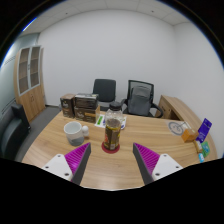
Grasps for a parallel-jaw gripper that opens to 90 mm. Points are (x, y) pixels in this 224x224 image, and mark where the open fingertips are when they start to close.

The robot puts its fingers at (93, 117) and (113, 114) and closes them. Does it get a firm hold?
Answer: No

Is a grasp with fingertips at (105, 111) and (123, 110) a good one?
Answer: Yes

